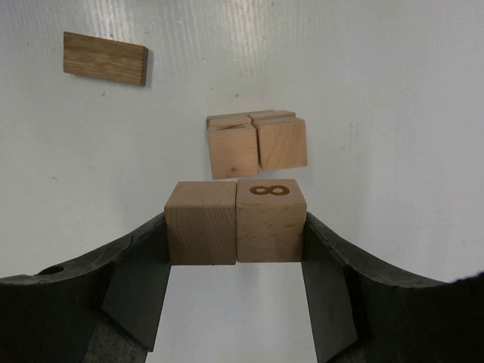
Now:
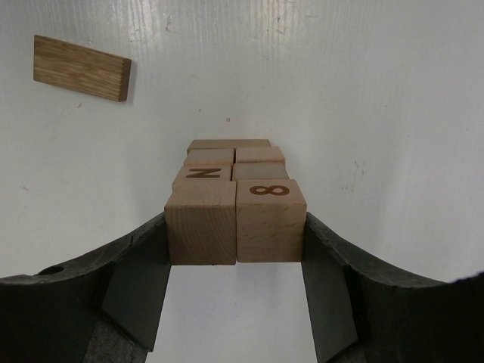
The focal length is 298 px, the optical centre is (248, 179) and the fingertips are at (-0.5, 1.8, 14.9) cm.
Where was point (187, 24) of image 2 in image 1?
[195, 13]
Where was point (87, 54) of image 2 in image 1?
[111, 44]
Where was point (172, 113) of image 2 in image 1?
[187, 93]
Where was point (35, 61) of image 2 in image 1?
[65, 55]
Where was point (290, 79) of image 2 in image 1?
[287, 54]
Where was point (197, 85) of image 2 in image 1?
[207, 67]
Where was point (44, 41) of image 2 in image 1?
[72, 37]
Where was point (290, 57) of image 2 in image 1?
[285, 35]
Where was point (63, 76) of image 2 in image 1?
[91, 66]
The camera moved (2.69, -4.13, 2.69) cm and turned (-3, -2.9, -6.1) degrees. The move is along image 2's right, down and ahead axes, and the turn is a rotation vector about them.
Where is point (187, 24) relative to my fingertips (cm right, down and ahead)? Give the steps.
Same point in image 1: (195, 13)
Lens distortion: small
Without the rotation = (195, 13) rotated by (3, 2.9, 6.1) degrees = (228, -11)
Parallax in x = 228 − 187 = 41 px
Pixels from centre = 228 − 248 = -20 px
Depth = (focal length × move right − pixels from centre × move ahead) ÷ parallax = (298 × 2.69 − (-20) × 2.69) ÷ 41 = (801.62 − (-53.8)) ÷ 41 = 855.42 ÷ 41 = 20.9 cm
Right of the camera = (x − centre x) × depth ÷ focal length = (187 − 248) × 20.9 ÷ 298 = -4.3 cm
Down from the camera = (y − centre y) × depth ÷ focal length = (24 − 179) × 20.9 ÷ 298 = -10.9 cm
Offset = (right, down, depth) − fingertips = (-4.3, -10.9, 20.9) − (-0.5, 1.8, 14.9) = (-3.8, -12.7, 6.0) cm
Would closing now pinch that exact spot? no
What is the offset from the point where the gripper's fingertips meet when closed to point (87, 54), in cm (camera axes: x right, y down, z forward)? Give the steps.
Same point in image 1: (111, 44)
Lens distortion: small
Without the rotation = (111, 44) rotated by (3, 2.9, 6.1) degrees = (141, 15)
Parallax in x = 141 − 87 = 54 px
Pixels from centre = 141 − 248 = -107 px
Depth = (focal length × move right − pixels from centre × move ahead) ÷ parallax = (298 × 2.69 − (-107) × 2.69) ÷ 54 = (801.62 − (-287.83)) ÷ 54 = 1089.45 ÷ 54 = 20.2 cm
Right of the camera ≈ -11.1 cm
Down from the camera ≈ -8.6 cm
Offset = (right, down, depth) − fingertips = (-11.1, -8.6, 20.2) − (-0.5, 1.8, 14.9) = (-10.6, -10.4, 5.3) cm
Would closing now pinch that exact spot? no
